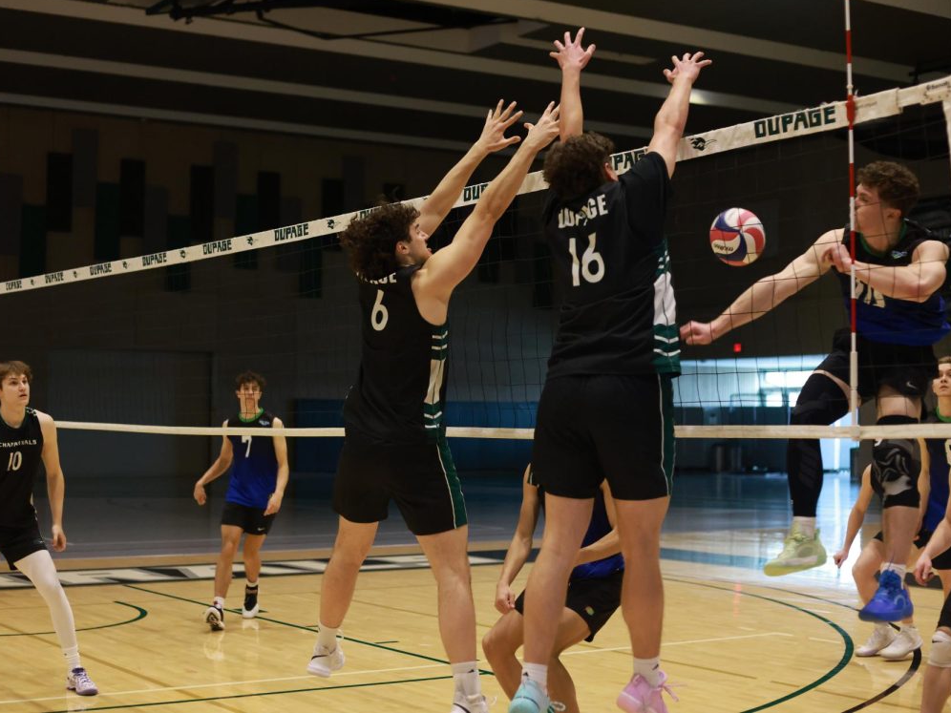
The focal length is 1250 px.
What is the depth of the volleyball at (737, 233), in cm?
515.2
